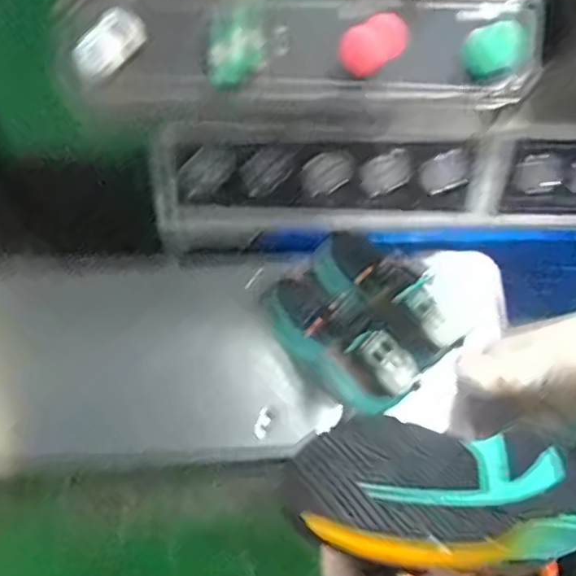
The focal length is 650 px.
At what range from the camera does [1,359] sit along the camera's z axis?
78.1 centimetres

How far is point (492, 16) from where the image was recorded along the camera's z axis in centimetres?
61.0

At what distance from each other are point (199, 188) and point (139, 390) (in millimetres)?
278

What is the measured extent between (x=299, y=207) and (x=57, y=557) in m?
0.529

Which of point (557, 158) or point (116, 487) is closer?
point (116, 487)

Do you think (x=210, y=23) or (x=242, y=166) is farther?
(x=242, y=166)

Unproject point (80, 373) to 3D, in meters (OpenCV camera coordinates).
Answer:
(-0.269, 0.111, 0.822)

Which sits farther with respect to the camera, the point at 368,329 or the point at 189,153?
the point at 189,153

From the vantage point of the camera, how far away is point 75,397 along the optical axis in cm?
81.5

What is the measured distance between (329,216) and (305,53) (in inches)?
12.32

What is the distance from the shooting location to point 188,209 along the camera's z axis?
34.89 inches

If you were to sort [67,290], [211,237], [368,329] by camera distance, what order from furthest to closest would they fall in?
1. [211,237]
2. [67,290]
3. [368,329]

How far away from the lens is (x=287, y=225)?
901mm

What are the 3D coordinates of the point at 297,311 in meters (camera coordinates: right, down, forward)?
(0.011, 0.029, 0.788)

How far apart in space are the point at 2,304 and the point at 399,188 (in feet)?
1.736

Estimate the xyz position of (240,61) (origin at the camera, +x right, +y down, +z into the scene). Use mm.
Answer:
(-42, -193, 579)

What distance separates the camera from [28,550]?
69.5cm

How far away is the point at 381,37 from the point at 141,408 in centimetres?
52.4

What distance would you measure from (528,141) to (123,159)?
1.711 feet

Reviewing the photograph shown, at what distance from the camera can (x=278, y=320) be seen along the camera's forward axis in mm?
752

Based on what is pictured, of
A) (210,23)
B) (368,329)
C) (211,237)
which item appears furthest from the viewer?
(211,237)

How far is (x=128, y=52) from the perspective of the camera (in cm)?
58.5

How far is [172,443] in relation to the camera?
0.825 m
